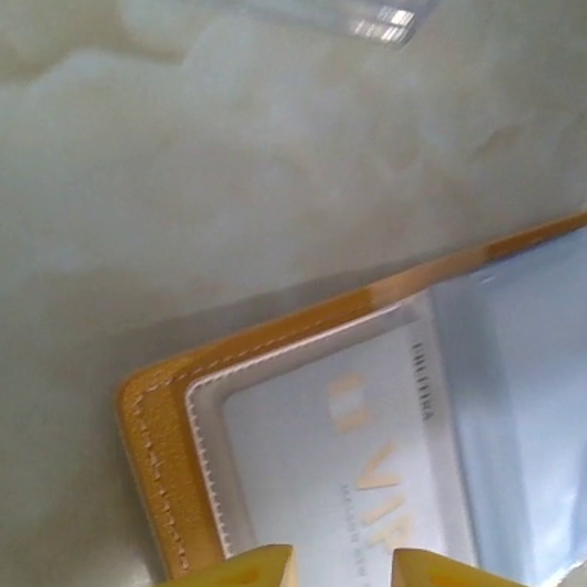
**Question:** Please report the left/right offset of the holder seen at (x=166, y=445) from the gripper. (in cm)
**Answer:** 3.1 left

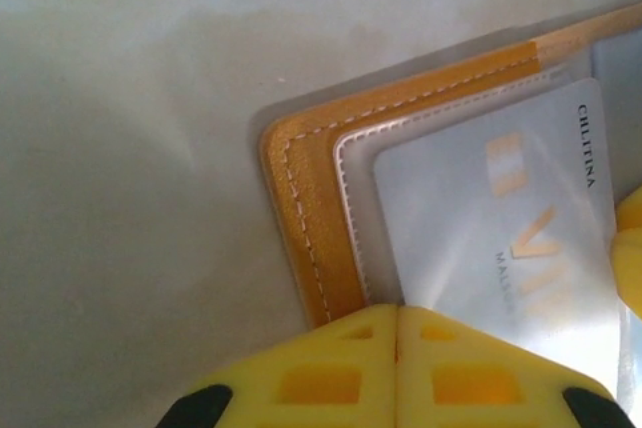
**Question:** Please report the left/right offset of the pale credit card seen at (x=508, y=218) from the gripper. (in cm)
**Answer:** 2.1 right

